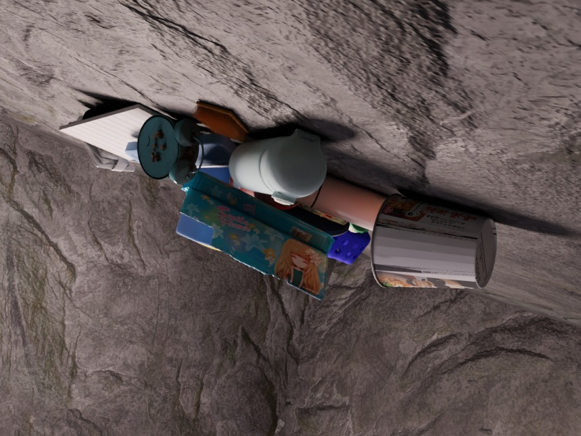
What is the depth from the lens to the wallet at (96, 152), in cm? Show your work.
Edges: (75, 122), (131, 172)
Real size across the view: about 13.5 cm
Size in the image = sqrt((131 - 75)^2 + (172 - 122)^2) = 75 px
Focal length: about 660 px
Depth = focal length * real size / size in the image = 660 * 13.5 / 75 = 118.8 cm
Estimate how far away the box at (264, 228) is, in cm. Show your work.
Edges: (183, 200), (328, 267)
Real size across the view: about 22.5 cm
Size in the image = sqrt((328 - 183)^2 + (267 - 200)^2) = 160 px
Depth = focal length * real size / size in the image = 660 * 22.5 / 160 = 92.8 cm
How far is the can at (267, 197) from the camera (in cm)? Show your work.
Edges: (228, 182), (293, 208)
Real size across the view: about 10.8 cm
Size in the image = sqrt((293 - 228)^2 + (208 - 182)^2) = 70 px
Depth = focal length * real size / size in the image = 660 * 10.8 / 70 = 101.8 cm
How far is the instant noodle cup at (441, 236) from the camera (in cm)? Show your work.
Edges: (371, 242), (497, 242)
Real size across the view: about 15.7 cm
Size in the image = 497 - 371 = 126 px
Depth = focal length * real size / size in the image = 660 * 15.7 / 126 = 82.2 cm
